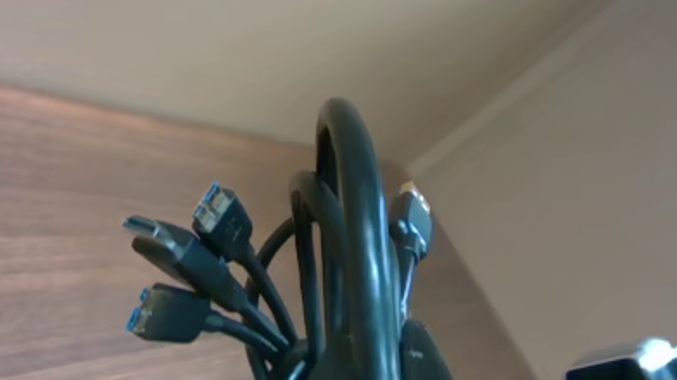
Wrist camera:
From where the picture was taken, the spot at pixel [73, 12] is about 17.0 in away.
The z-distance from the camera to the spot at pixel [111, 361] is 15.1 in.
Of the pair the spot at pixel [368, 82] and the spot at pixel [551, 156], the one farther out is the spot at pixel [551, 156].
Between the spot at pixel [543, 12] and the spot at pixel [287, 2], the one closer to the camera is the spot at pixel [287, 2].
Looking through the camera, the spot at pixel [626, 237] is about 31.4 in away.
The Euclidean distance from the spot at pixel [551, 156] to the spot at pixel [111, 361] measures 27.9 in.
